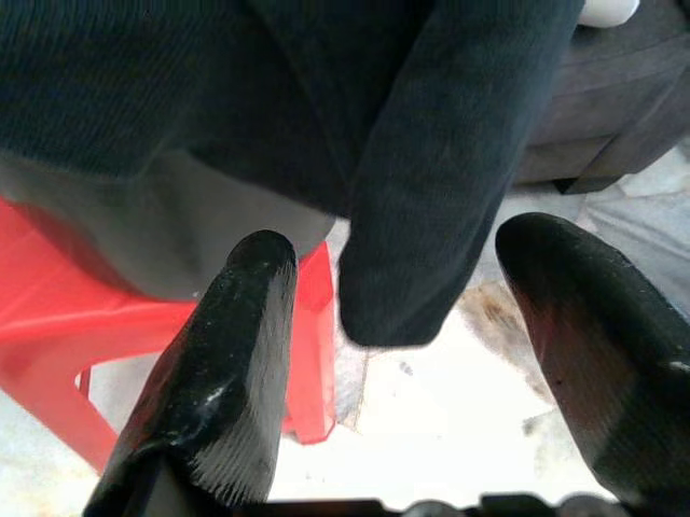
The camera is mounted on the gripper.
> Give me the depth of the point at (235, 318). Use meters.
0.063 m
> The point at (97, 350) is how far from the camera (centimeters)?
30.8 cm
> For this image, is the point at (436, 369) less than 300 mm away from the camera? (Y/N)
N
